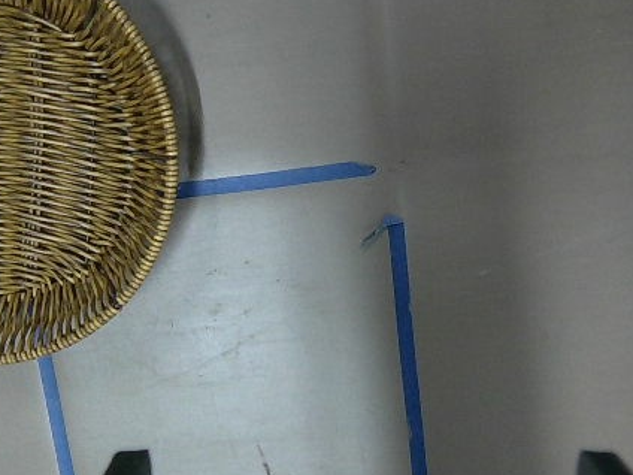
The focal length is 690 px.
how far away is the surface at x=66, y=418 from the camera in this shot 18.1 in
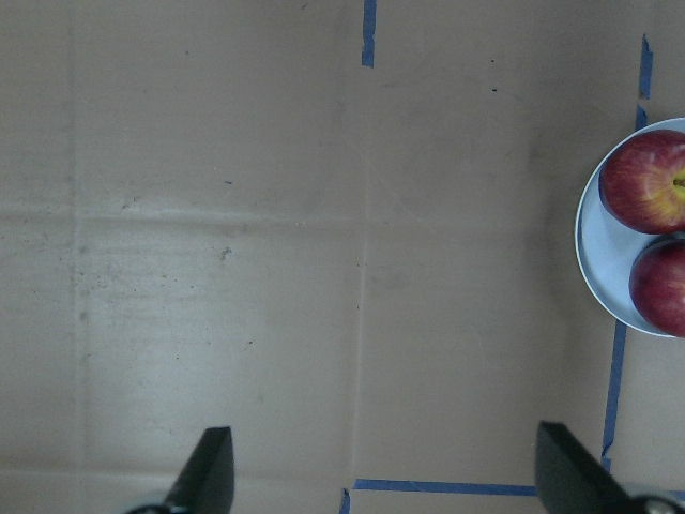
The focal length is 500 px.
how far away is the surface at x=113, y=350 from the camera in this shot 17.5 in
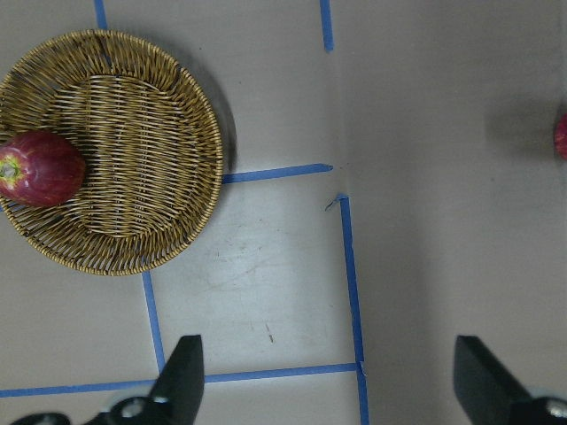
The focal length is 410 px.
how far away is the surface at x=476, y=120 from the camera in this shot 17.2 in
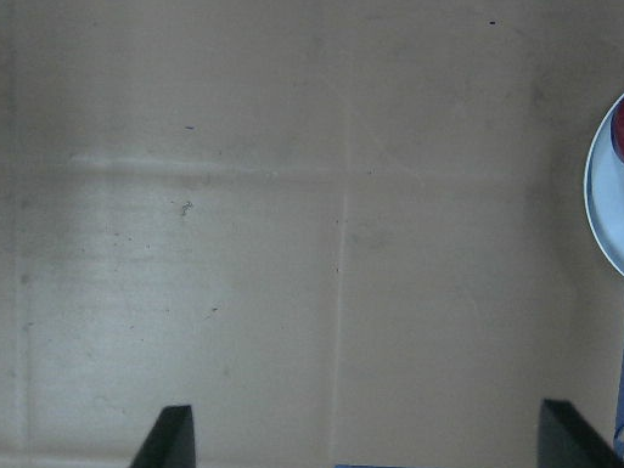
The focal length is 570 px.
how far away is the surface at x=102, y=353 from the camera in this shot 17.8 in
